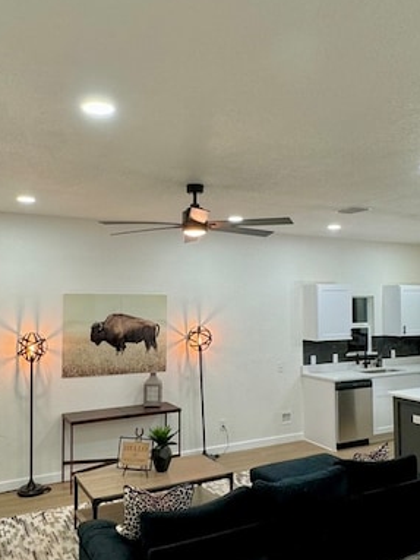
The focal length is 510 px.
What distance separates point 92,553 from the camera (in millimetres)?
2897

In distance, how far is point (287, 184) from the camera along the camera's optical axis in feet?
13.7

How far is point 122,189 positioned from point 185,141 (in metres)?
1.32

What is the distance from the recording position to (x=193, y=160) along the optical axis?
3413 mm

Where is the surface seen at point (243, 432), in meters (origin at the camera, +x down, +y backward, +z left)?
(1.97, -6.66, -0.43)

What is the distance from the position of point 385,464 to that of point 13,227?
4193 millimetres

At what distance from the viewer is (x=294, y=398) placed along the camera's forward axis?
7.10 meters

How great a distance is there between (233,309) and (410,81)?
4639mm

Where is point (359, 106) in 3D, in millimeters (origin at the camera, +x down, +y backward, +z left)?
(-857, -2511, -728)

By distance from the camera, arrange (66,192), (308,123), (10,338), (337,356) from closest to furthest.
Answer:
(308,123), (66,192), (10,338), (337,356)

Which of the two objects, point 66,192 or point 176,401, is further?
point 176,401

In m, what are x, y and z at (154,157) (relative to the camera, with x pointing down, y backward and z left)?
(-0.80, -3.31, 0.37)

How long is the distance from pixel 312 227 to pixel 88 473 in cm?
393

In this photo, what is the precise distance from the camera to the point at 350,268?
7691mm

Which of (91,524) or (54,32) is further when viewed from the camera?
(91,524)

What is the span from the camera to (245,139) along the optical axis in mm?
3010

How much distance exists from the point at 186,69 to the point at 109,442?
4612 mm

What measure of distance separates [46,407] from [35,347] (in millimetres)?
665

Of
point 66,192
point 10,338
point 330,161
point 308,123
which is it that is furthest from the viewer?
point 10,338

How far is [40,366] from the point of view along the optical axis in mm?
5426

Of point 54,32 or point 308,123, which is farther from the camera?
point 308,123

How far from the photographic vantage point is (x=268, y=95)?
2382 millimetres

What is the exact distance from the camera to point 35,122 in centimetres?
265
